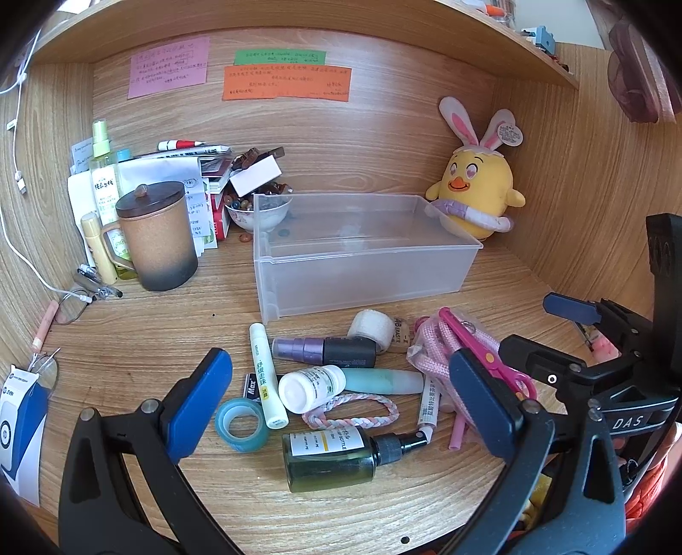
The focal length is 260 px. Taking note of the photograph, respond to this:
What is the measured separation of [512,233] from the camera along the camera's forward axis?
436mm

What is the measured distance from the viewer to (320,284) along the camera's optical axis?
246mm

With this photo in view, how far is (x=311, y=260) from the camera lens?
0.731 feet

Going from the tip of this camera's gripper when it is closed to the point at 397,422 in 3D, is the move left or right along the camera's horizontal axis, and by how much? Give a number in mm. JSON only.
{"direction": "right", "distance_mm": 44}

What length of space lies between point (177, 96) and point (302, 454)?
0.487 m

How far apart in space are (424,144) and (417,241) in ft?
0.683

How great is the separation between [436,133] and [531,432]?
0.525 m

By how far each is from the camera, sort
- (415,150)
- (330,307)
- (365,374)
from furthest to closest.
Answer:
(415,150) > (330,307) > (365,374)

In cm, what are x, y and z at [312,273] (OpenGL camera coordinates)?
(-2.6, 0.3, -23.2)

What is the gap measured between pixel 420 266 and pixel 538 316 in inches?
8.30

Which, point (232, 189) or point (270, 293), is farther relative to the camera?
point (232, 189)

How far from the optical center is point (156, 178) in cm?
24.9

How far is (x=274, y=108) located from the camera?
0.353m

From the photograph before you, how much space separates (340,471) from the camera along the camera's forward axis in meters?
0.118

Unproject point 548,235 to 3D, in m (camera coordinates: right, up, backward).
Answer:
(0.365, 0.073, -0.350)

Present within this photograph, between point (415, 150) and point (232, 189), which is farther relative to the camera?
point (415, 150)

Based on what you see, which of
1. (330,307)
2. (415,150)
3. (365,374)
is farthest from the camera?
(415,150)

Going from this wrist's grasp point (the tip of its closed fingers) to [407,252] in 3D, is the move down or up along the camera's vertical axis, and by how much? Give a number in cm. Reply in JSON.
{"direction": "up", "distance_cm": 5.9}

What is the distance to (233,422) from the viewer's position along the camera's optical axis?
166 millimetres

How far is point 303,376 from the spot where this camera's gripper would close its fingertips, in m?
0.049

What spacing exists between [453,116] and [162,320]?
22.07 inches

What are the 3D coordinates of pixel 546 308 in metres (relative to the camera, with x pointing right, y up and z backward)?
(0.183, -0.028, -0.180)

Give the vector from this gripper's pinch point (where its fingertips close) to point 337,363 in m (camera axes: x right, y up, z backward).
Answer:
(-0.002, -0.037, -0.078)

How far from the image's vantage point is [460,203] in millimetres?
389

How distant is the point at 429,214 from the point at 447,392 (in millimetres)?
271

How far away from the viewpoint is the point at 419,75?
0.360 m

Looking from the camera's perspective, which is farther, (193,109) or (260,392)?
(193,109)
